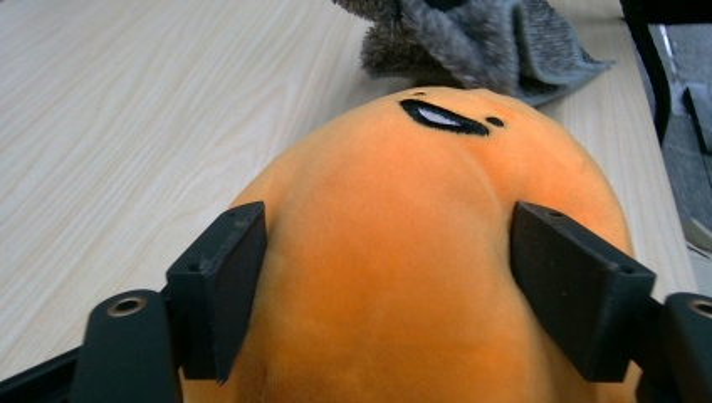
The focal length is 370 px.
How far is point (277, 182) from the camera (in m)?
0.117
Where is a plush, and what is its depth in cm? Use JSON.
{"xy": [393, 321], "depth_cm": 8.6}
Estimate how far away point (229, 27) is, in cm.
31.5
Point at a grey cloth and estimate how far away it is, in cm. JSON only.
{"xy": [501, 46], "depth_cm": 20.2}
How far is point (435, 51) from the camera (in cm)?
19.9
